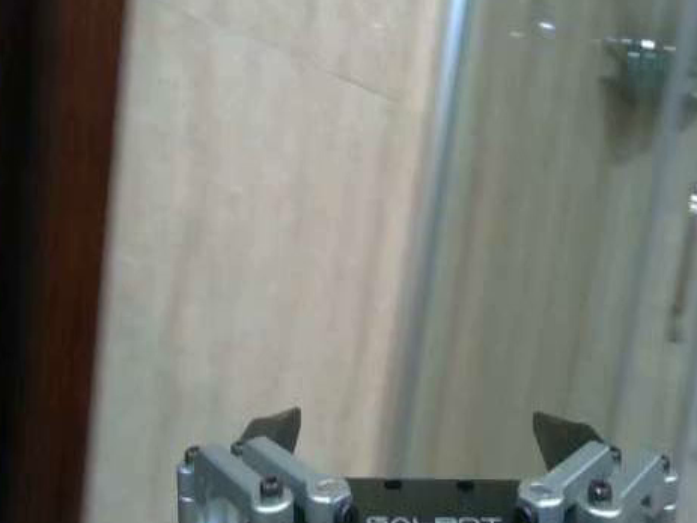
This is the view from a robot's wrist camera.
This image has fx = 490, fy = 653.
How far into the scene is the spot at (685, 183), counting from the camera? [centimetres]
It's 119.6 centimetres away.

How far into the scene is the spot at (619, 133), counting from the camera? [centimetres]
It's 114.6 centimetres away.

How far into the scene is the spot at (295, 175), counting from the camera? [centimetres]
It's 90.9 centimetres away.

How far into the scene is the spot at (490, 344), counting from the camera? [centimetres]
It's 91.1 centimetres away.

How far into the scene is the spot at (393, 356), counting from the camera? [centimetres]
It's 102.1 centimetres away.

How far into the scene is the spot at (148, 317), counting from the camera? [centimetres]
It's 74.6 centimetres away.

